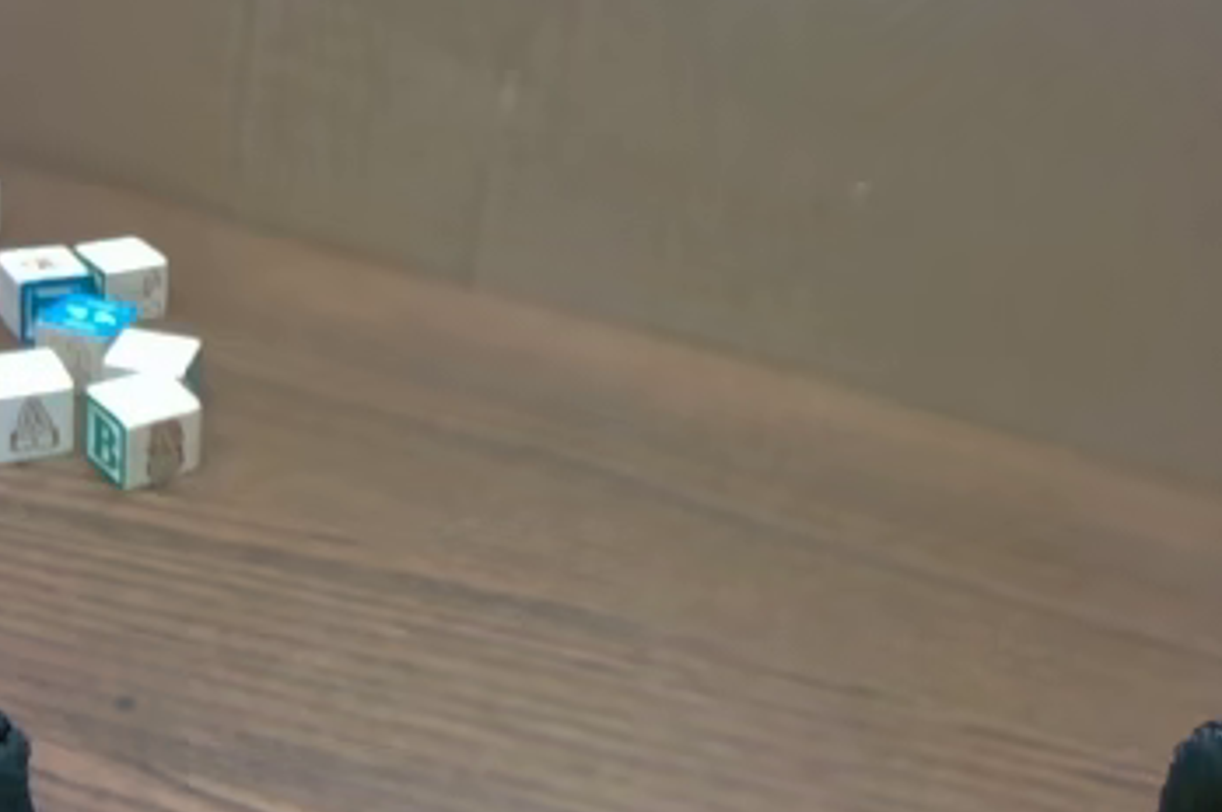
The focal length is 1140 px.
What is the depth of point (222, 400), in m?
0.481
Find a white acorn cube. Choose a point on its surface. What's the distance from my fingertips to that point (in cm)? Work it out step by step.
Where the fingertips would meet: at (620, 776), depth ≈ 9.5 cm
White acorn cube: at (15, 379), depth ≈ 40.6 cm
Forward = object depth − fingertip depth = 40.6 − 9.5 = 31.1 cm
Right of the fingertips ≈ -21.8 cm
Down from the fingertips ≈ -2.7 cm
Distance = √(forward² + right² + down²) = √(31.1² + (-21.8)² + (-2.7)²) = 38.1 cm
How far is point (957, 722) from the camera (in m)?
0.398
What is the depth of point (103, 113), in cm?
65.6
